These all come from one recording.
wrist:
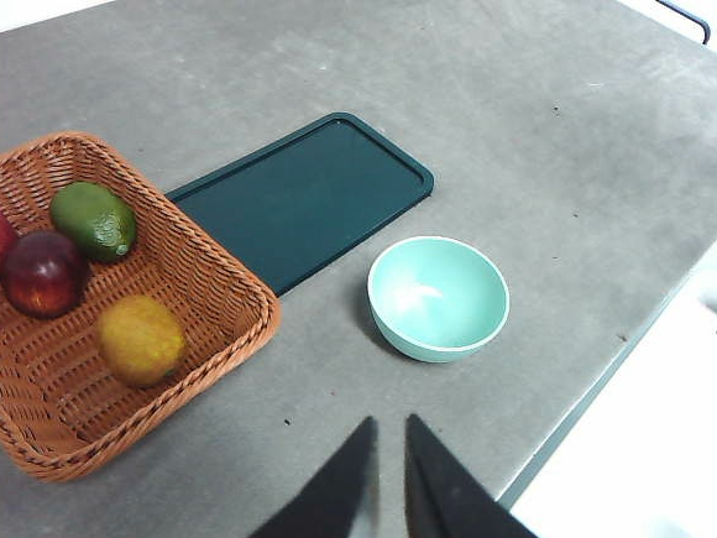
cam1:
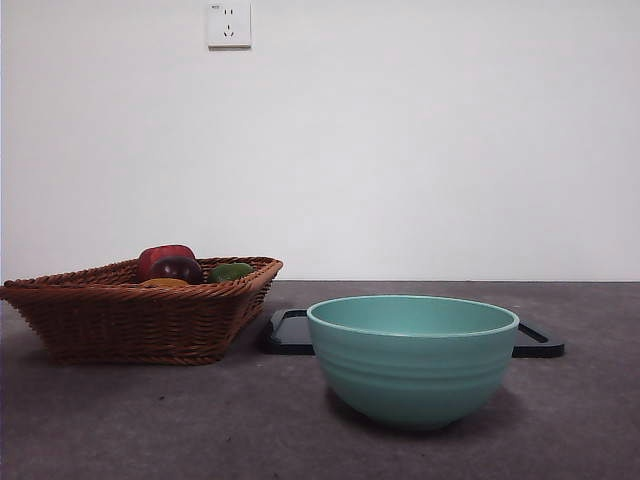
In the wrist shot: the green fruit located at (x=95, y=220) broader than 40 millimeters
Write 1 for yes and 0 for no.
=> 1
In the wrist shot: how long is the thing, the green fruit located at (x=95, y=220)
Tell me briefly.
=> around 75 millimeters
